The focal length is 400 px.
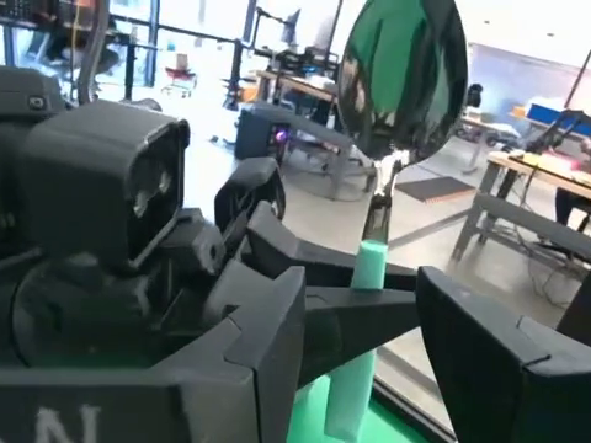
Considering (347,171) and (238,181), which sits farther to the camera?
(347,171)

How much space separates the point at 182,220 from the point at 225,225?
4.6 cm

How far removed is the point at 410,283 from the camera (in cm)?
15.3

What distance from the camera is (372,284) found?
5.69 inches

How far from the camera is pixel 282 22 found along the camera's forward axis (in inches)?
160.02

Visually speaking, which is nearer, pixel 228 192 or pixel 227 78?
pixel 228 192

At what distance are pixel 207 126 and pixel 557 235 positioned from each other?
343.1 cm

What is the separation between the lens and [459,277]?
2.62m

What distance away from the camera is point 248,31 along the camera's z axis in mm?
4434

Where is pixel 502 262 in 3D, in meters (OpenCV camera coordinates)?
(1.612, 0.320, 2.968)

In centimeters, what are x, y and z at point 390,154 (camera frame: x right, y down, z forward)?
(3.2, -2.3, 13.3)

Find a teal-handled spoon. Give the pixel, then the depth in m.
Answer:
(399, 85), 0.123 m

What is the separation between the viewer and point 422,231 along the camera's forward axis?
3.20 meters

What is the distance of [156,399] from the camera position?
34mm

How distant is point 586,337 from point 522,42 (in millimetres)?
3701

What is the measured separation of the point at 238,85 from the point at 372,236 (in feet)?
15.98

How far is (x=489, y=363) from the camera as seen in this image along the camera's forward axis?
0.221 ft

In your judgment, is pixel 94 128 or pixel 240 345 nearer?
pixel 240 345
